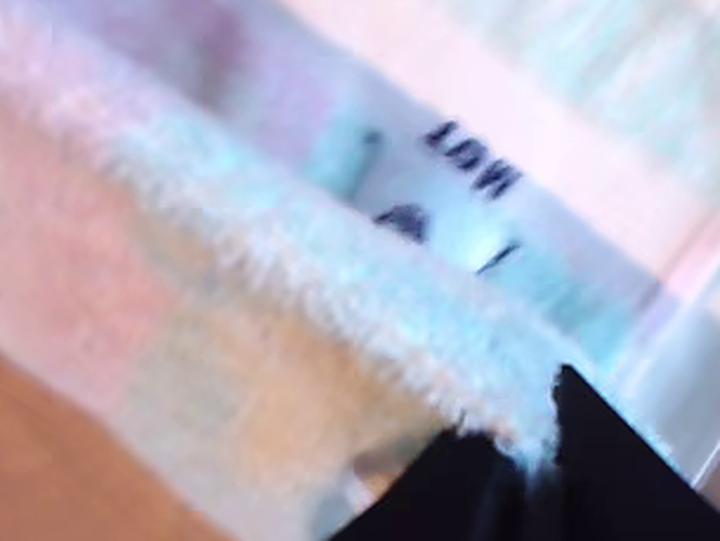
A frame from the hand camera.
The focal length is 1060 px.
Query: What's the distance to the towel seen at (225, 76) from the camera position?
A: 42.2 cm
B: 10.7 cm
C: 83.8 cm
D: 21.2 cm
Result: D
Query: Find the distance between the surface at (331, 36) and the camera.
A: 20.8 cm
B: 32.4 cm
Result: A
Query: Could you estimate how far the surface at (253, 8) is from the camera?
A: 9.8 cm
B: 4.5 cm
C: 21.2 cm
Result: C
